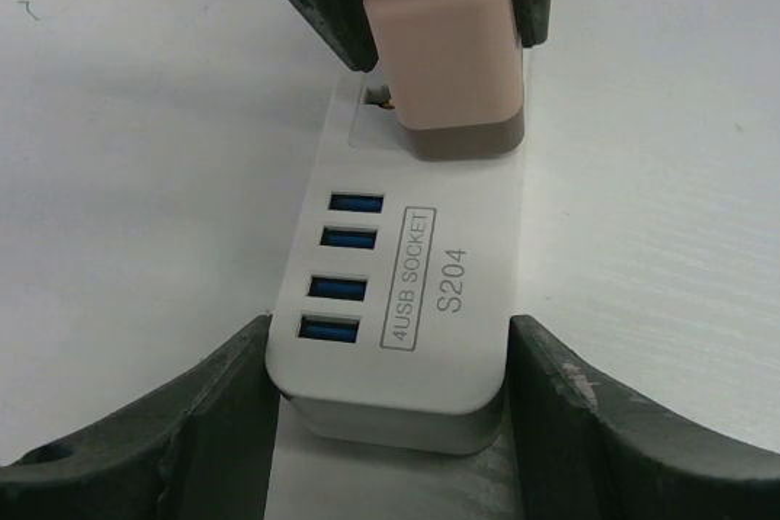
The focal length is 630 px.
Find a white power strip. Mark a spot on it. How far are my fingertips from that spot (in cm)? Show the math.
Where the fingertips would meet: at (396, 329), depth ≈ 14.9 cm
White power strip: at (397, 292), depth ≈ 12.8 cm
Forward = object depth - fingertip depth = 12.8 - 14.9 = -2.1 cm
Right of the fingertips ≈ 0.0 cm
Down from the fingertips ≈ -1.0 cm
Distance = √(forward² + right² + down²) = √((-2.1)² + 0.0² + (-1.0)²) = 2.3 cm
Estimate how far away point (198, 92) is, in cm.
20.8
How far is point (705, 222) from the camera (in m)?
0.167
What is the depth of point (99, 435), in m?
0.081
